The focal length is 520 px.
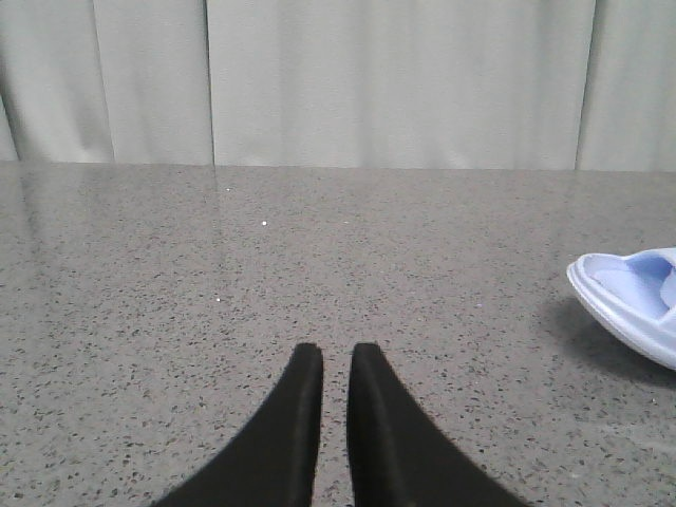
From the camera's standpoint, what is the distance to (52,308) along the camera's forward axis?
0.321 meters

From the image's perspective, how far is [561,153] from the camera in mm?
636

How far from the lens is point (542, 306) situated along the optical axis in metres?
0.331

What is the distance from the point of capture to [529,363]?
0.275 metres

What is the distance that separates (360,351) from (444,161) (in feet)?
1.844

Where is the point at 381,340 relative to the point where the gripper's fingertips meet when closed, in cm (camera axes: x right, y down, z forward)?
(2.5, 2.8, 17.7)

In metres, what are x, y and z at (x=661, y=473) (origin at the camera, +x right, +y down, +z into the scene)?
(0.129, 0.096, 0.209)

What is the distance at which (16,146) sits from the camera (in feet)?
2.133

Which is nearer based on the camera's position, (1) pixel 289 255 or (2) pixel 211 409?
(2) pixel 211 409

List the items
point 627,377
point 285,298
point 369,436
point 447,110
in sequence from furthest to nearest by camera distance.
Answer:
1. point 447,110
2. point 285,298
3. point 627,377
4. point 369,436

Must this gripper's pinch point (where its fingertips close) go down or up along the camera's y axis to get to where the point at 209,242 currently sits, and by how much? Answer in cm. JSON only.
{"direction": "up", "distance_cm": 2.5}

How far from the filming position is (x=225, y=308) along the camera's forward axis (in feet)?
1.061

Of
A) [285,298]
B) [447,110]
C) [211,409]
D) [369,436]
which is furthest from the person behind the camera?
[447,110]

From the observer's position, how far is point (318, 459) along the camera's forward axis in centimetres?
21.3

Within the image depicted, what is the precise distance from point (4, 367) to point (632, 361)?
32.6 centimetres

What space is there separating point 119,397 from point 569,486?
19.8 centimetres

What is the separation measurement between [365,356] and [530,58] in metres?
0.581

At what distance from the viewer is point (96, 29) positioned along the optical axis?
57.9 cm

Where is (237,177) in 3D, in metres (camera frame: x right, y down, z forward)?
(-0.115, -0.062, 0.589)

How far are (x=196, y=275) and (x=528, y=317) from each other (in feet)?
0.726

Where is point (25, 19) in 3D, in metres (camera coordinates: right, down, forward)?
(-0.353, -0.240, 0.592)

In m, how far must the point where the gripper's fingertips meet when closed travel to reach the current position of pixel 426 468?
0.048

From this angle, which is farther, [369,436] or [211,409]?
[211,409]

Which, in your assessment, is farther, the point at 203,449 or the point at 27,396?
the point at 27,396

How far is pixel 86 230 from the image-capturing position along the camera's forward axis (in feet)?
1.442

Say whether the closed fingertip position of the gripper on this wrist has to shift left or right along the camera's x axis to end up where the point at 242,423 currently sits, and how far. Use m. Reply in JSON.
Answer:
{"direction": "left", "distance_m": 0.042}

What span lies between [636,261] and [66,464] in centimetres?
31.1
